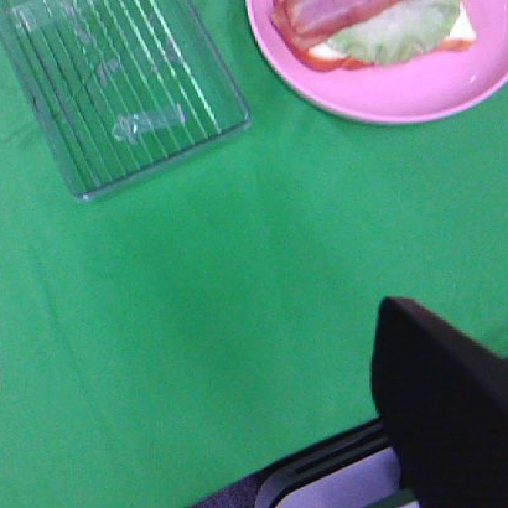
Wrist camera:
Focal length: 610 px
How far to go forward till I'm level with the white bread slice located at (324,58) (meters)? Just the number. 0.347
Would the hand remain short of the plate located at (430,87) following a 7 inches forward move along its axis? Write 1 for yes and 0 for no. 1
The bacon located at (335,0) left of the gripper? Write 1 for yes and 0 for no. 0
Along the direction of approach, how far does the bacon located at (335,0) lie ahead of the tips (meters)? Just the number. 0.356
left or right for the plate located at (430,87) right
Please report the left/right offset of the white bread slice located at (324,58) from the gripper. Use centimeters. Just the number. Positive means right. 10.8
